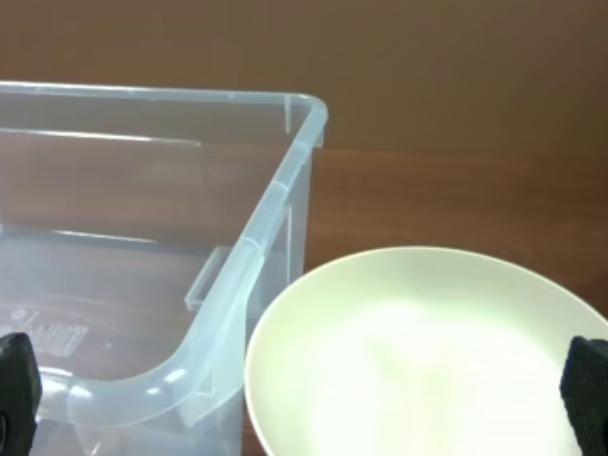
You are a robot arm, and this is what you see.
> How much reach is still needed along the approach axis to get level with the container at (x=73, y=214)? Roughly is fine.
33cm from the fingertips.
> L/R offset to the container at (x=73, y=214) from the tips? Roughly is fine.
Close to 21cm to the left.
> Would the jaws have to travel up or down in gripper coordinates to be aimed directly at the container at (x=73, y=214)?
It's down.
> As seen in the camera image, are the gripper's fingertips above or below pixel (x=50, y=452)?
The gripper's fingertips appear above pixel (x=50, y=452) in the camera image.
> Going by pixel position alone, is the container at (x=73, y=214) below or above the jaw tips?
In the picture, the container at (x=73, y=214) is above the jaw tips.
